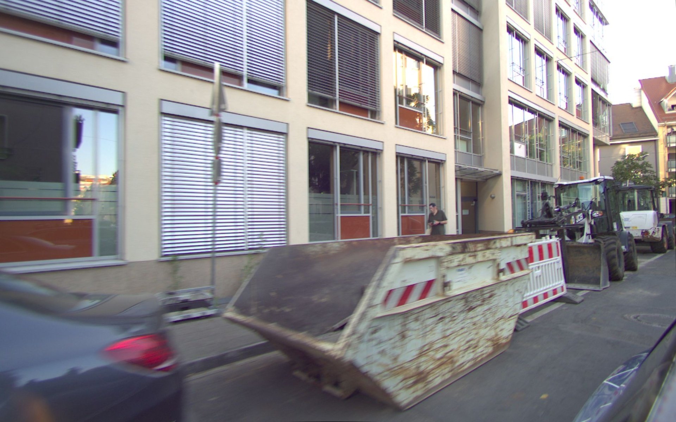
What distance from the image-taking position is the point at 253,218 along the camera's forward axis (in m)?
7.14

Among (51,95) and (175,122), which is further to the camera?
(175,122)

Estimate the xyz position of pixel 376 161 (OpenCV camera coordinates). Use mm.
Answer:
(1203, -1235, 9870)

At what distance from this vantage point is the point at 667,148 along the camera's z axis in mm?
40579

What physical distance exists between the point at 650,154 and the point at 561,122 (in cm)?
2724

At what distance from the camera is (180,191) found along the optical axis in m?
6.28

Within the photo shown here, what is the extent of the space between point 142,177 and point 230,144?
1.72 m

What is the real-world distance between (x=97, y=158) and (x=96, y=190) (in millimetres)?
481

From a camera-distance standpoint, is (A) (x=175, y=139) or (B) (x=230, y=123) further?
(B) (x=230, y=123)

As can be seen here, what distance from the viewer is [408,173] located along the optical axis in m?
13.1

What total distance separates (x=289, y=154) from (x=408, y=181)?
661 cm

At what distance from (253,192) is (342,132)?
2.83m

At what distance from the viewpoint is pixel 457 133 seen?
1429cm

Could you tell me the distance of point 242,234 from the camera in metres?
6.99

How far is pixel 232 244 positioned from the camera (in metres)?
6.82

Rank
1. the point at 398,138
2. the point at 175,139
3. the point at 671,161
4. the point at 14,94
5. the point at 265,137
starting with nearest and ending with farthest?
the point at 14,94, the point at 175,139, the point at 265,137, the point at 398,138, the point at 671,161

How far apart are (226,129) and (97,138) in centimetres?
213

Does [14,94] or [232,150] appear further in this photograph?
[232,150]

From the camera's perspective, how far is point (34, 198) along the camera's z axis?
200 inches

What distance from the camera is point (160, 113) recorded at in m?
6.10

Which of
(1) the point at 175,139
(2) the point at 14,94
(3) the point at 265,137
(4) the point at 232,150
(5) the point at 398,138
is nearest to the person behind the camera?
(2) the point at 14,94

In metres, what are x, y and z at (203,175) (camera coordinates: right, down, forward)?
(-2.44, -0.56, 6.56)

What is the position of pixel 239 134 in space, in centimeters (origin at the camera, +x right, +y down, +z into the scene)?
(-189, -140, 699)
